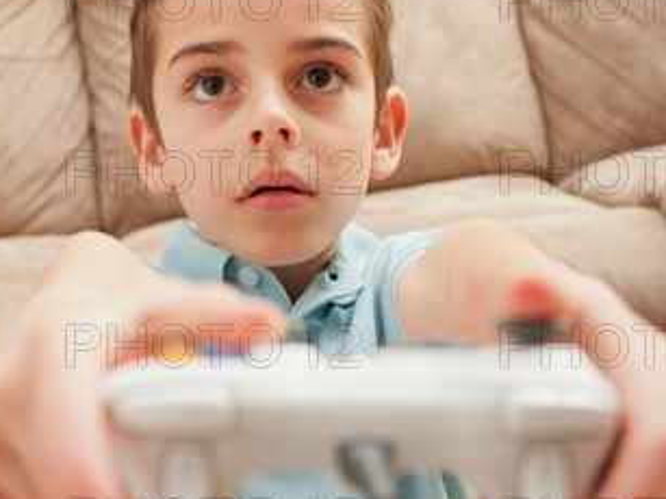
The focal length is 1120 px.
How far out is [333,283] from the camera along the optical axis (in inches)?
28.4

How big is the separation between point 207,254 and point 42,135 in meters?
1.15

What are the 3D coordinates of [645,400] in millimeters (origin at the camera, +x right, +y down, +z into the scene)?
(105, 51, 384)

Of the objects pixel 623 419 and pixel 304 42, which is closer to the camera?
pixel 623 419

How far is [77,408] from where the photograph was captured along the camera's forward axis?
0.35 meters

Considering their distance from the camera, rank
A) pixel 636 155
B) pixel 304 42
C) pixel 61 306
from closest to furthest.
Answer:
1. pixel 61 306
2. pixel 304 42
3. pixel 636 155

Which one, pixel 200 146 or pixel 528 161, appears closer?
pixel 200 146

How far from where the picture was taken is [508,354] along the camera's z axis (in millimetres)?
377

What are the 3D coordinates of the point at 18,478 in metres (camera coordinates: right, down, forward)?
(-0.11, 0.08, 0.38)

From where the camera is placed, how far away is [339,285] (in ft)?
2.36

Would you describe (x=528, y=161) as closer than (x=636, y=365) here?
No

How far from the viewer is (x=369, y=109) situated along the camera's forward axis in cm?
76

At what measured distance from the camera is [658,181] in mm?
1433

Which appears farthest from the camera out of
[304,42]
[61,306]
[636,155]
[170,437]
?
[636,155]

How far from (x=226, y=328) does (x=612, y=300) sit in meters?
0.16

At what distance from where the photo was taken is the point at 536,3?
1.95 m

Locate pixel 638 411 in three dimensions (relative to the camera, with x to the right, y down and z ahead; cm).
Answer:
(10, 5, 38)

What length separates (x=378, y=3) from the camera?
864 mm

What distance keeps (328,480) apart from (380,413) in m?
0.35

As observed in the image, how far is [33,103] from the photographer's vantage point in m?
1.81

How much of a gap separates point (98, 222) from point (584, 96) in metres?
0.83

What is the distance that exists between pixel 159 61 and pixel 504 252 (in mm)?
351

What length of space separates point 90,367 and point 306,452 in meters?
0.08
